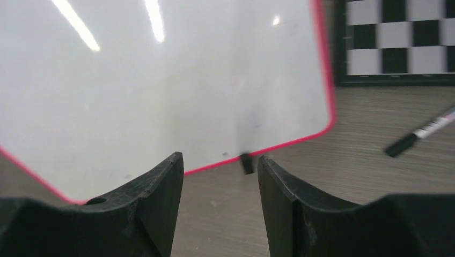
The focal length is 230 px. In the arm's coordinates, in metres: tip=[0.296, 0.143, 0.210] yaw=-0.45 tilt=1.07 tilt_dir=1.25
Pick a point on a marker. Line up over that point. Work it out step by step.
Marker: at (442, 120)
Spot straight below the gripper: (250, 167)
Error right in the image ≈ 0.242 m
Error up in the image ≈ 0.056 m
Image right, in the arm's axes = (cos(yaw), sin(yaw)) = (cos(-0.45), sin(-0.45)) = (0.900, -0.435)
Image up, in the arm's axes = (-sin(yaw), cos(yaw)) = (0.435, 0.900)
Move = error right × image right + error up × image up = 0.242 × (0.900, -0.435) + 0.056 × (0.435, 0.900) = (0.242, -0.055) m
New position = tip + move = (0.296, 0.143) + (0.242, -0.055) = (0.538, 0.088) m
Length of the move = √(0.242² + (-0.055)²) = 0.248 m
Lined up already (within 0.02 m)? 0.248 ≥ 0.02, so no
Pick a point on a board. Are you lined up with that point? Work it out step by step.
Board: at (142, 80)
Spot straight below the gripper: (250, 167)
Error right in the image ≈ -0.099 m
Error up in the image ≈ 0.089 m
Image right, in the arm's axes = (cos(yaw), sin(yaw)) = (cos(-0.45), sin(-0.45)) = (0.900, -0.435)
Image up, in the arm's axes = (-sin(yaw), cos(yaw)) = (0.435, 0.900)
Move = error right × image right + error up × image up = -0.099 × (0.900, -0.435) + 0.089 × (0.435, 0.900) = (-0.050, 0.123) m
New position = tip + move = (0.296, 0.143) + (-0.050, 0.123) = (0.246, 0.266) m
Length of the move = √((-0.050)² + 0.123²) = 0.133 m
Lined up (within 0.02 m)? 0.133 ≥ 0.02, so no
